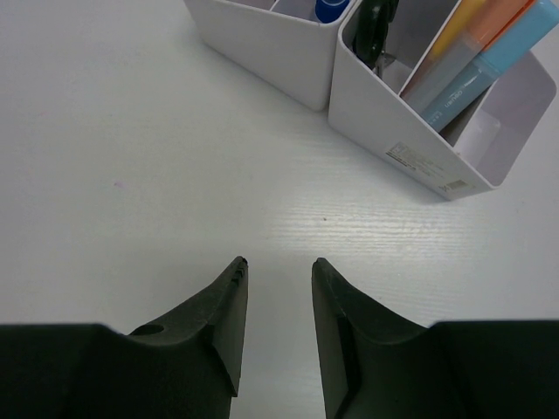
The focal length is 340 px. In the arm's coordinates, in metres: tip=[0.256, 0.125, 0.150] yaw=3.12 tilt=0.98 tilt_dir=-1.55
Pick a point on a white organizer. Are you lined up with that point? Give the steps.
White organizer: at (268, 37)
Spot straight below the gripper: (292, 262)
Offset right in the image ≈ -0.011 m
Offset up in the image ≈ 0.161 m
Image right, in the arm's axes = (cos(yaw), sin(yaw)) = (cos(3.12), sin(3.12)) = (-1.000, 0.022)
Image up, in the arm's axes = (-sin(yaw), cos(yaw)) = (-0.022, -1.000)
Move = offset right * image right + offset up * image up = -0.011 * (-1.000, 0.022) + 0.161 * (-0.022, -1.000) = (0.007, -0.161) m
Goal = tip + move = (0.256, 0.125) + (0.007, -0.161) = (0.263, -0.036) m
Distance to move = sqrt(0.007^2 + (-0.161)^2) = 0.161 m
Lined up (within 0.02 m)? 0.161 >= 0.02, so no
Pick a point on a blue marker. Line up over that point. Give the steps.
Blue marker: at (540, 19)
Spot straight below the gripper: (292, 262)
Offset right in the image ≈ 0.149 m
Offset up in the image ≈ 0.138 m
Image right, in the arm's axes = (cos(yaw), sin(yaw)) = (cos(3.12), sin(3.12)) = (-1.000, 0.022)
Image up, in the arm's axes = (-sin(yaw), cos(yaw)) = (-0.022, -1.000)
Move = offset right * image right + offset up * image up = 0.149 * (-1.000, 0.022) + 0.138 * (-0.022, -1.000) = (-0.152, -0.135) m
Goal = tip + move = (0.256, 0.125) + (-0.152, -0.135) = (0.104, -0.010) m
Distance to move = sqrt((-0.152)^2 + (-0.135)^2) = 0.203 m
Lined up before moving (within 0.02 m)? 0.203 >= 0.02, so no
